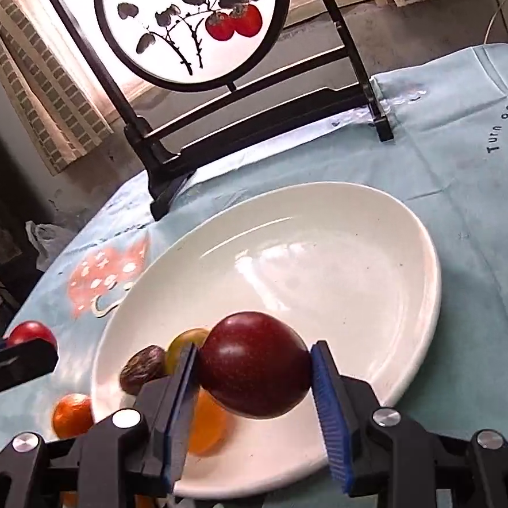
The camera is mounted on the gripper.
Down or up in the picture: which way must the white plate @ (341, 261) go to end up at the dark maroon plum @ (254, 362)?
down
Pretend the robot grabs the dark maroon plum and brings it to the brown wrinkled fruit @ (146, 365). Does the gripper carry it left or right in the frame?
left
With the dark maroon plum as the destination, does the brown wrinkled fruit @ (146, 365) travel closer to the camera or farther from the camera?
closer
